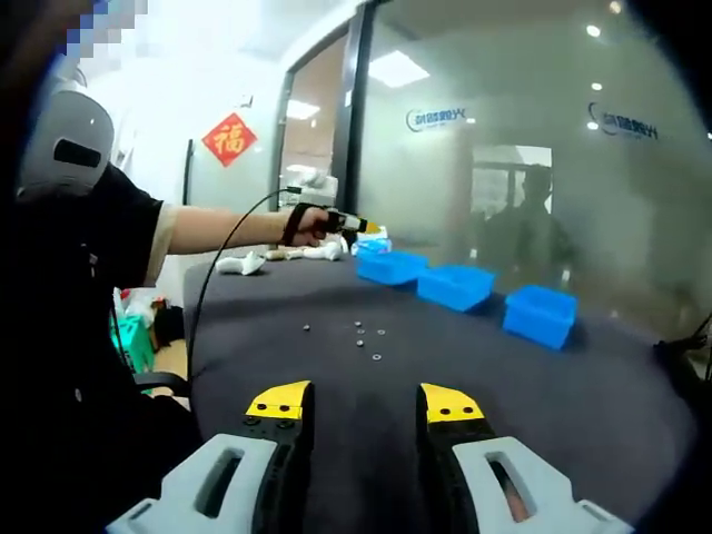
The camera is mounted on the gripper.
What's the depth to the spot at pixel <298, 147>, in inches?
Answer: Estimated at 60.4 inches.
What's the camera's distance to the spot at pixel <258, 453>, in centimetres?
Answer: About 4.9 centimetres.
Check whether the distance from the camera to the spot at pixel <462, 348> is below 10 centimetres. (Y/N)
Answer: N.
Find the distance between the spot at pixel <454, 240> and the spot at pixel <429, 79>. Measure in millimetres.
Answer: About 624 millimetres apart.
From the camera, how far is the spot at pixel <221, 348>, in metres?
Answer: The camera is 0.238 metres from the spot at pixel <221, 348>.
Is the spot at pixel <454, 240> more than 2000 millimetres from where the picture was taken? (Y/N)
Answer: N.
